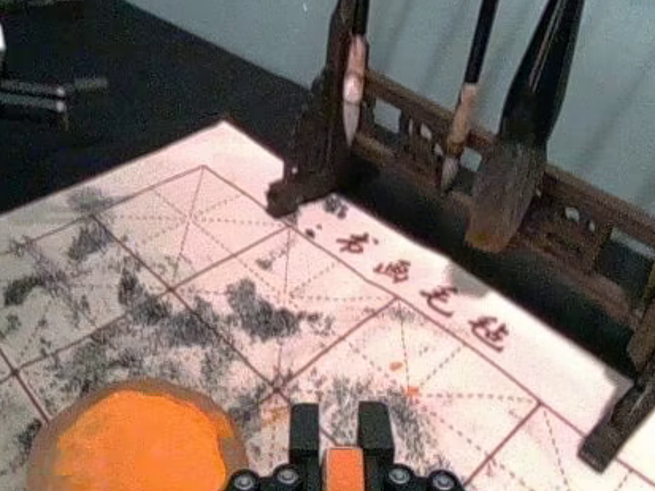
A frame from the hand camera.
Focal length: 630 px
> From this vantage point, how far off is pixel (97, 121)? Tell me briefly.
53.2 centimeters.
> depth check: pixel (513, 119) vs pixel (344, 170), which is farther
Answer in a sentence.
It's pixel (344, 170).
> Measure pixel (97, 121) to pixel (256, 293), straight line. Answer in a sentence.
It comes to 25.4 centimeters.
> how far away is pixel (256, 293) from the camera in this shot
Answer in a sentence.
It's roughly 38.7 centimeters from the lens.
